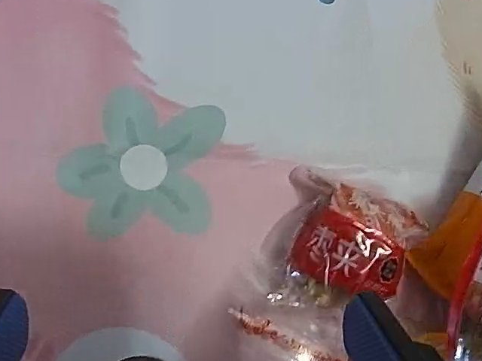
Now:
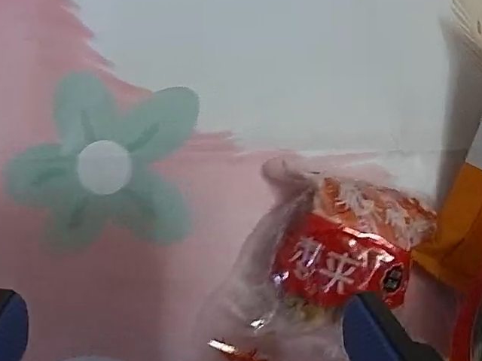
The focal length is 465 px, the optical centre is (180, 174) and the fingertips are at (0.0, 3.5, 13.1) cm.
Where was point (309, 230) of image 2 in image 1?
[325, 221]
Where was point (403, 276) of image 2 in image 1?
[397, 269]
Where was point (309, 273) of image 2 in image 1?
[322, 256]
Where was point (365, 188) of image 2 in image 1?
[372, 196]
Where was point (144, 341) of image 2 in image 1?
[168, 317]
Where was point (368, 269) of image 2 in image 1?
[370, 258]
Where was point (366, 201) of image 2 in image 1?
[373, 205]
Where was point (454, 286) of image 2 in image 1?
[442, 293]
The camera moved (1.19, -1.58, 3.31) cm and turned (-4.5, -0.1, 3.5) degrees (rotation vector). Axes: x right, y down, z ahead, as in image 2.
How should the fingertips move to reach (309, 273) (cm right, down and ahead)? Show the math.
Same point in image 1: (322, 256)
Lens distortion: small
Corrected for the turn = (322, 256) rotated by (4.5, 0.1, -3.5) degrees = (325, 210)
Shift in y = 210 - 273 = -63 px
Pixels from centre = 210 - 174 = 36 px
Depth = (focal length * move down - pixels from centre * move ahead) / shift = (465 * (-1.58) - 36 * 3.31) / (-63) = (-734.7 - 119.16) / (-63) = -853.86 / (-63) = 13.6 cm
Right of the camera ~ 4.0 cm
Down from the camera ~ 3.0 cm
Offset = (right, down, depth) - fingertips = (4.0, 3.0, 13.6) - (0.0, 3.5, 13.1) = (4.0, -0.5, 0.5) cm
Between the fingers? maybe
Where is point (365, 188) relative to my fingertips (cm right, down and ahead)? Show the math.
Same point in image 1: (372, 196)
Lens distortion: noticeable, but triangulation still works here
Corrected for the turn = (372, 196) rotated by (4.5, 0.1, -3.5) degrees = (373, 148)
Shift in y = 148 - 188 = -40 px
Pixels from centre = 148 - 174 = -26 px
Depth = (focal length * move down - pixels from centre * move ahead) / shift = (465 * (-1.58) - (-26) * 3.31) / (-40) = (-734.7 - (-86.06)) / (-40) = -648.64 / (-40) = 16.2 cm
Right of the camera ~ 6.9 cm
Down from the camera ~ 0.5 cm
Offset = (right, down, depth) - fingertips = (6.9, 0.5, 16.2) - (0.0, 3.5, 13.1) = (6.9, -3.0, 3.1) cm
Between the fingers? no
